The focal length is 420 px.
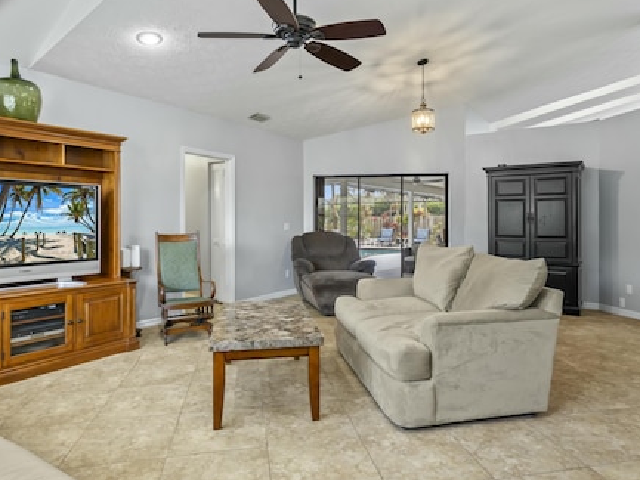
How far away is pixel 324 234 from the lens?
19.8 ft

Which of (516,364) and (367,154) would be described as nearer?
(516,364)

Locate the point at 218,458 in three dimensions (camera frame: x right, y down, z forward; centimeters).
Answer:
(-49, 105, 210)

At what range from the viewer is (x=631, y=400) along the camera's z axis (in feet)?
8.76

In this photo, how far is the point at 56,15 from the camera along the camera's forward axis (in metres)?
3.17

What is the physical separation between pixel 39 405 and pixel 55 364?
0.66 meters

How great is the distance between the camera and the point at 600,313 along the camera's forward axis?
16.8 feet

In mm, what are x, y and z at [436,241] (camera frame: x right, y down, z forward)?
(1897, 15, 6776)

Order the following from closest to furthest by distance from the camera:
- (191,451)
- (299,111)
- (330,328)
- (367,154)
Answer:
1. (191,451)
2. (330,328)
3. (299,111)
4. (367,154)

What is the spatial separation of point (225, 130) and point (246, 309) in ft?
10.4

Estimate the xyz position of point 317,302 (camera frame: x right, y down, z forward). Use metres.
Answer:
(-0.03, 0.73, 5.07)

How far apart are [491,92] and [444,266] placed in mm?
3712

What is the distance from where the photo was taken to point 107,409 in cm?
265

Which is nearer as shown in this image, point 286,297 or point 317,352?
point 317,352

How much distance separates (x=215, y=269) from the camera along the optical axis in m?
5.95

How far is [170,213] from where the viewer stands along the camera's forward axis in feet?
15.7

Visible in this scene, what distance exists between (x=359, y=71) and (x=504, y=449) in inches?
150

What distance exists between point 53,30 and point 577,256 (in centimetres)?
571

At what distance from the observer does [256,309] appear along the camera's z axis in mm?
3046

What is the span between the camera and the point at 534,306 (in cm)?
243

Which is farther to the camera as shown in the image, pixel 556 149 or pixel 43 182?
pixel 556 149

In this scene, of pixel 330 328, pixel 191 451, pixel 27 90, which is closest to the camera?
pixel 191 451

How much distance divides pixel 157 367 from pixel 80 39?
2.62 meters
